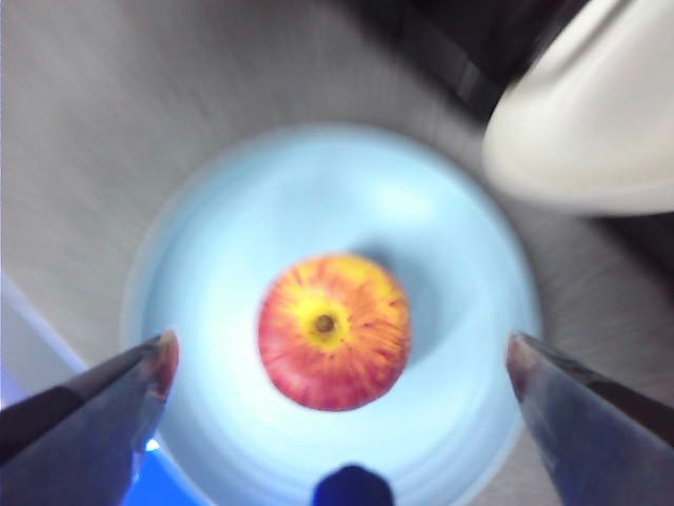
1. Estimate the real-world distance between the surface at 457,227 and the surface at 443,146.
roughly 47mm
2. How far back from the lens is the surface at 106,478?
roughly 53mm
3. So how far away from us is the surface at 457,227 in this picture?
roughly 242mm
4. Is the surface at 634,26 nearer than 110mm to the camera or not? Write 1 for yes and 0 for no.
0
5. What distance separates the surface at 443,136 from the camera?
roughly 258mm
